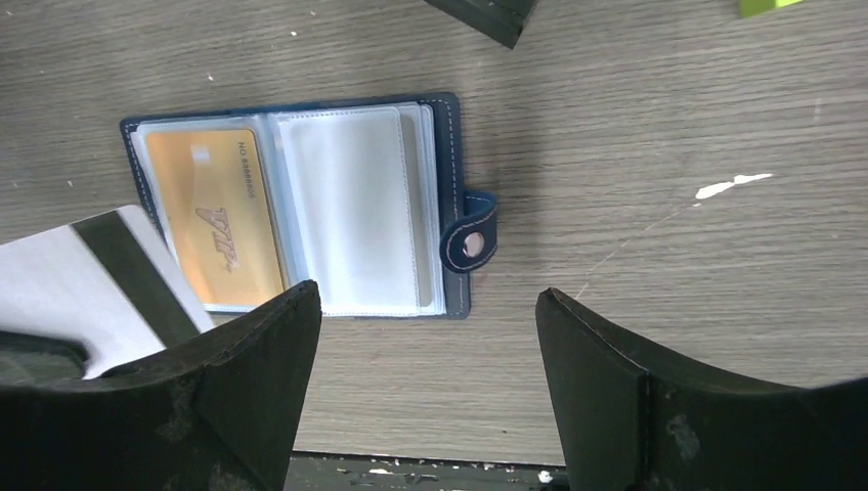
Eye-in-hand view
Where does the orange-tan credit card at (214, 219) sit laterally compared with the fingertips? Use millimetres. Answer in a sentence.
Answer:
The left-right offset of the orange-tan credit card at (214, 219) with respect to the end effector is 102mm left.
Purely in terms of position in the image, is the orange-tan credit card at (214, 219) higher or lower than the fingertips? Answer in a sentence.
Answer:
In the image, the orange-tan credit card at (214, 219) appears higher than the fingertips.
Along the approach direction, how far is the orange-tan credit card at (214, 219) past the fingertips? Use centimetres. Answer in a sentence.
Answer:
Moving straight along its axis, the tool tip reaches the level of the orange-tan credit card at (214, 219) after 6.0cm.
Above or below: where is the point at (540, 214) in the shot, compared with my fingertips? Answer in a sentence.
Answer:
The point at (540, 214) appears above the fingertips in the shot.
